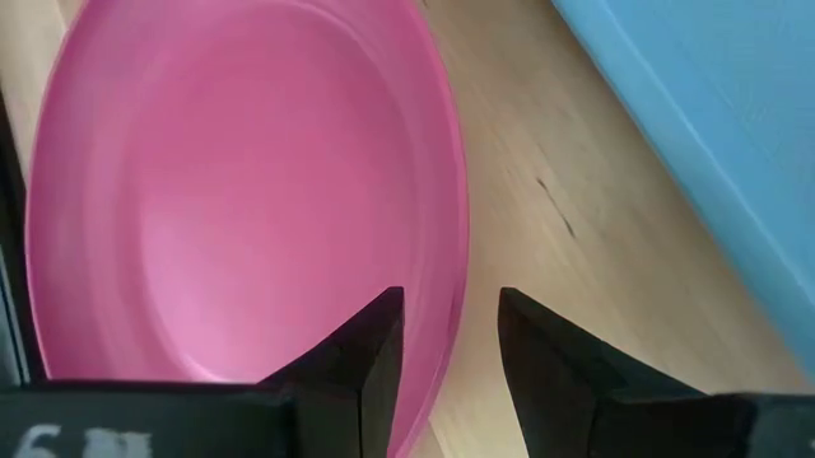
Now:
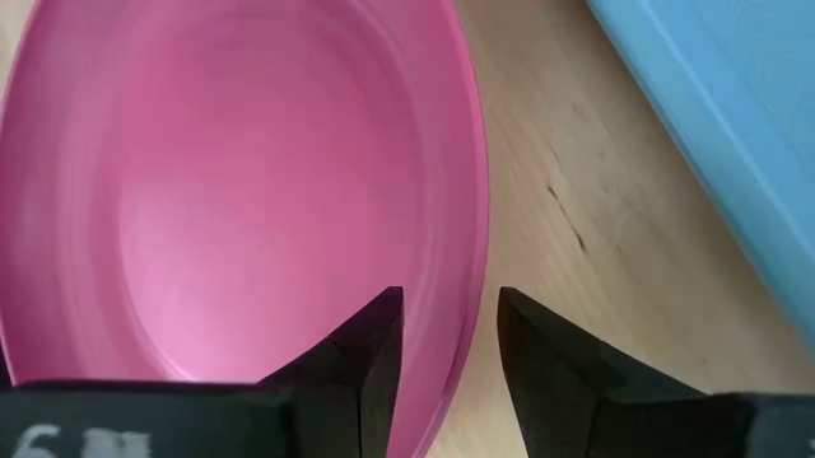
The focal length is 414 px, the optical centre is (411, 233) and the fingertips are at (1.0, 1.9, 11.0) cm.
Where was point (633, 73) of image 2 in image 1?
[605, 74]
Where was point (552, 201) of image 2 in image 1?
[542, 192]
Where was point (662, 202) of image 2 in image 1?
[638, 188]
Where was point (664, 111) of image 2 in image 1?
[633, 110]
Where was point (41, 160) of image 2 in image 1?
[73, 175]
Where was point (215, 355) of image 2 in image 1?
[228, 354]
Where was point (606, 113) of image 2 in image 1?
[586, 111]
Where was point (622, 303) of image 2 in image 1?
[609, 283]
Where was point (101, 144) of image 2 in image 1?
[126, 158]
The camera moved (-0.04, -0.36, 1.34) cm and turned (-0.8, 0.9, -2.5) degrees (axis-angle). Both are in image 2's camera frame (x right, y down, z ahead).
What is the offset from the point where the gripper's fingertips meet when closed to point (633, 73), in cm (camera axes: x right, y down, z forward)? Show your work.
In image 1: (605, 74)
Lens distortion: small
With the camera's turn undone = (605, 74) rotated by (0.8, -0.9, 2.5) degrees = (605, 77)
Parallax in x = 605 - 633 = -28 px
Pixels from centre = 605 - 411 = 194 px
Depth = (focal length * move right - pixels from centre * move ahead) / parallax = (414 * (-0.04) - 194 * 1.34) / (-28) = (-16.56 - 259.96) / (-28) = -276.52 / (-28) = 9.9 cm
Right of the camera = (x - centre x) * depth / focal length = (633 - 411) * 9.9 / 414 = 5.3 cm
Down from the camera = (y - centre y) * depth / focal length = (73 - 233) * 9.9 / 414 = -3.8 cm
Offset = (right, down, depth) - fingertips = (5.3, -3.8, 9.9) - (1.0, 1.9, 11.0) = (4.3, -5.7, -1.1) cm
Between the fingers? no
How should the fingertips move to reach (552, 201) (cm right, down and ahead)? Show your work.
In image 1: (542, 192)
Lens distortion: small
With the camera's turn undone = (542, 192) rotated by (0.8, -0.9, 2.5) degrees = (537, 192)
Parallax in x = 537 - 552 = -15 px
Pixels from centre = 537 - 411 = 126 px
Depth = (focal length * move right - pixels from centre * move ahead) / parallax = (414 * (-0.04) - 126 * 1.34) / (-15) = (-16.56 - 168.84) / (-15) = -185.4 / (-15) = 12.4 cm
Right of the camera = (x - centre x) * depth / focal length = (552 - 411) * 12.4 / 414 = 4.2 cm
Down from the camera = (y - centre y) * depth / focal length = (201 - 233) * 12.4 / 414 = -1.0 cm
Offset = (right, down, depth) - fingertips = (4.2, -1.0, 12.4) - (1.0, 1.9, 11.0) = (3.2, -2.9, 1.4) cm
Between the fingers? no
